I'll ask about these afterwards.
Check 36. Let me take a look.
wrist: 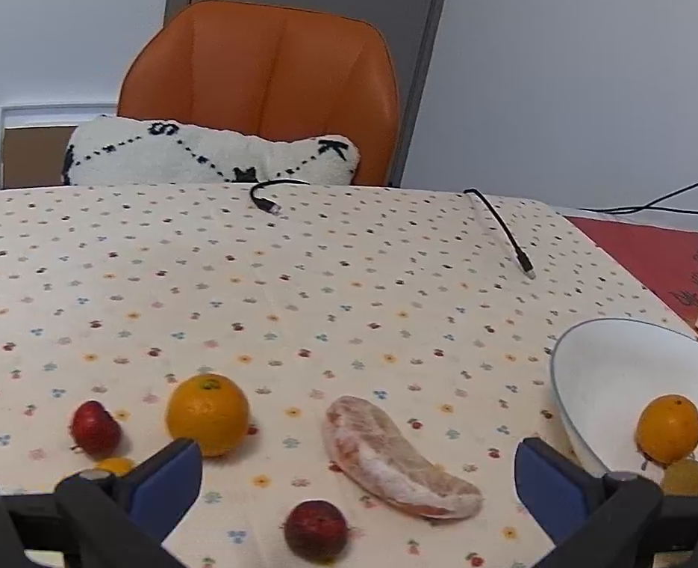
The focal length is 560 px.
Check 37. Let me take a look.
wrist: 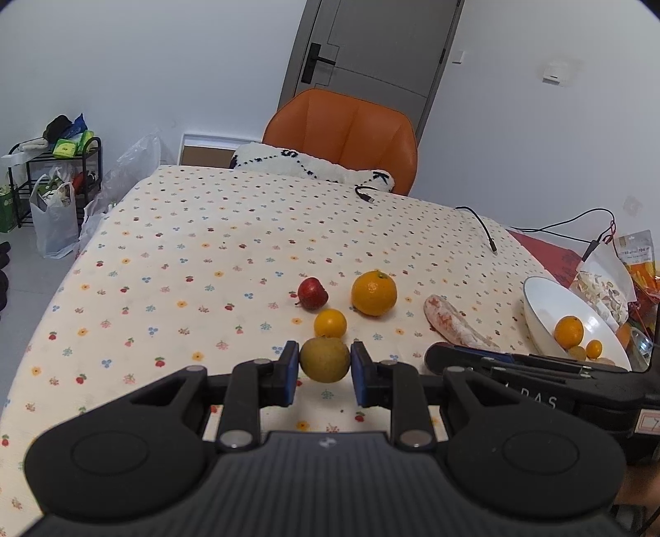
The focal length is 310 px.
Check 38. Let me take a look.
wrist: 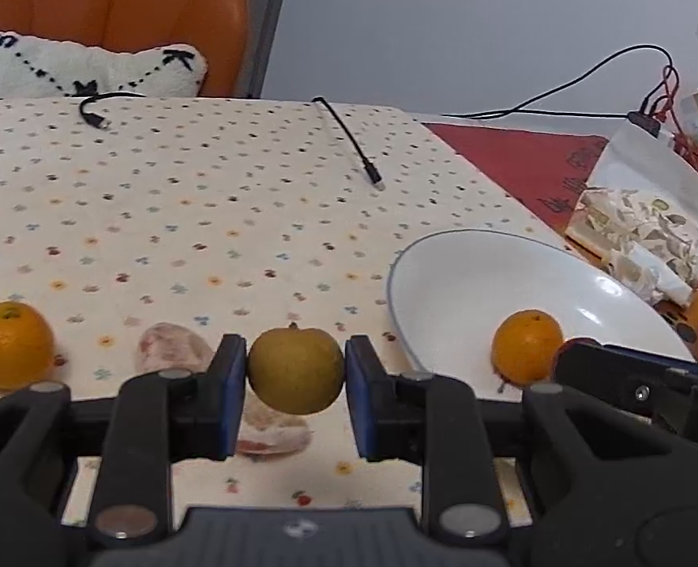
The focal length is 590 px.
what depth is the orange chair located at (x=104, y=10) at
Roughly 815 millimetres.

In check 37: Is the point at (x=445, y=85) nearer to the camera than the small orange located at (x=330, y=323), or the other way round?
The small orange located at (x=330, y=323).

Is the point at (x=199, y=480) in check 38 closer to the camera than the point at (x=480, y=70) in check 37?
Yes.

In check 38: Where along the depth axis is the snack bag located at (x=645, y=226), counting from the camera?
Roughly 472 millimetres.

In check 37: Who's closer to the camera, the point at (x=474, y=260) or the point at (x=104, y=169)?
The point at (x=474, y=260).

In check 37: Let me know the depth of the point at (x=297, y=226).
Roughly 364 millimetres.

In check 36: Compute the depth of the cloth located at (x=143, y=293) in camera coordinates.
Roughly 354 millimetres.

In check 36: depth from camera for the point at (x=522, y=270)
Roughly 494 millimetres.

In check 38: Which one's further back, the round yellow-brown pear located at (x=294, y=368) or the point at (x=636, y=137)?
The point at (x=636, y=137).

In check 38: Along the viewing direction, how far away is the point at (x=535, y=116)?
Roughly 1051 millimetres.

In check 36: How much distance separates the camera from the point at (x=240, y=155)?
Roughly 856 millimetres.

